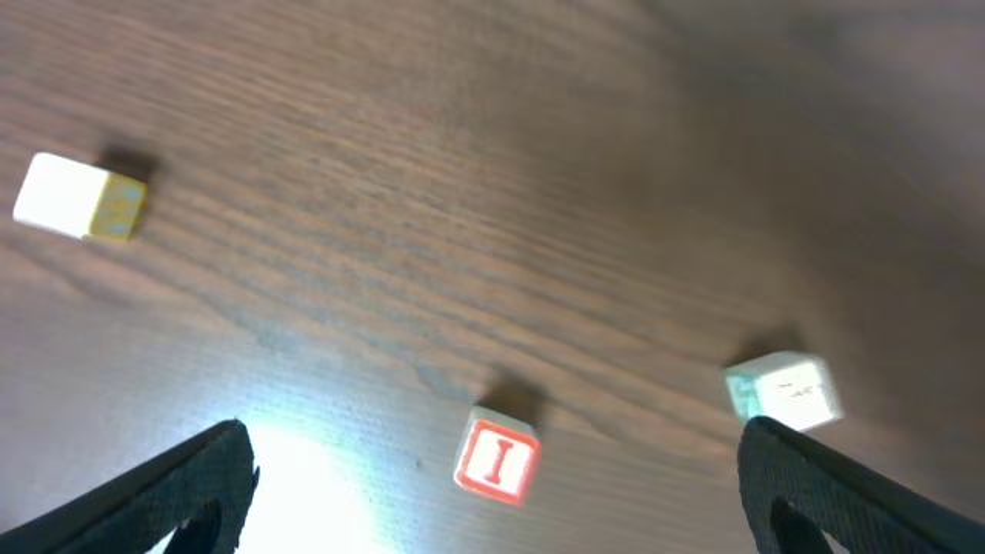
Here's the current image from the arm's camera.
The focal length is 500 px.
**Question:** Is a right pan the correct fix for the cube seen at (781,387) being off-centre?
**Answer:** yes

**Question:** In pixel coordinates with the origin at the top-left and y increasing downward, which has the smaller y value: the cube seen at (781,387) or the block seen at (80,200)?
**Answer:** the block

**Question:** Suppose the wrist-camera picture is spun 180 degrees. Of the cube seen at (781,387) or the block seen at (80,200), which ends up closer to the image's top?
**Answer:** the cube

